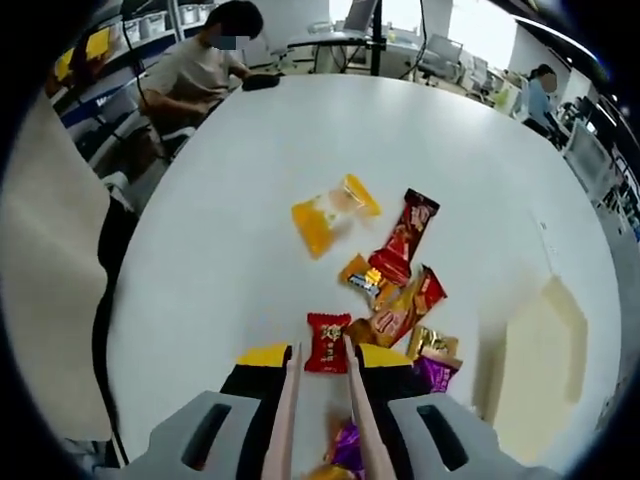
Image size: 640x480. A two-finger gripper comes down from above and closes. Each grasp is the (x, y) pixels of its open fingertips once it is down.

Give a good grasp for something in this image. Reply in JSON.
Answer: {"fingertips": [[311, 193], [355, 238]]}

